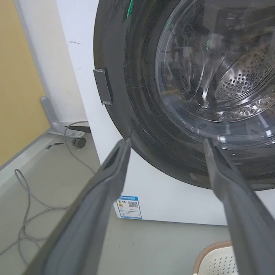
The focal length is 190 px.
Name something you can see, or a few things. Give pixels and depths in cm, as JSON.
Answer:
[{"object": "washing machine door", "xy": [249, 76], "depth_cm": 33.0}, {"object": "hinge block", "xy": [103, 86], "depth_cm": 32.5}]

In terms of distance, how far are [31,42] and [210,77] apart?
92.1 centimetres

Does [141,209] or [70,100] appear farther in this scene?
[70,100]

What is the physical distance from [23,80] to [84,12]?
2.485 ft

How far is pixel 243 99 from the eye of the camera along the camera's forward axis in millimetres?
355

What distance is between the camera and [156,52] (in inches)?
12.34

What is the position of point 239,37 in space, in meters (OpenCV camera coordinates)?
(0.172, -0.173, 0.288)

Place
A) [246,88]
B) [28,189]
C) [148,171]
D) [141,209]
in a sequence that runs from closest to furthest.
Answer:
1. [246,88]
2. [148,171]
3. [141,209]
4. [28,189]

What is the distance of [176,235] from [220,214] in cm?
15.0

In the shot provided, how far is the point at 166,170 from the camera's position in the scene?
0.403 m

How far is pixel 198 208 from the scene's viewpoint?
0.503m

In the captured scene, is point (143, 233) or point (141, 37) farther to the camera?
point (143, 233)

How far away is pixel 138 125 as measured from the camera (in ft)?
1.196

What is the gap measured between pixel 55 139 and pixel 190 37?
103.5 cm

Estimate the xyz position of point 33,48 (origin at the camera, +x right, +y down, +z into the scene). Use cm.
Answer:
(-48.8, -42.0, 94.6)

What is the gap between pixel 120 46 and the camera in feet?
0.961

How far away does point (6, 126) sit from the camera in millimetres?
876

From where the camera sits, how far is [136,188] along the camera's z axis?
51.1cm
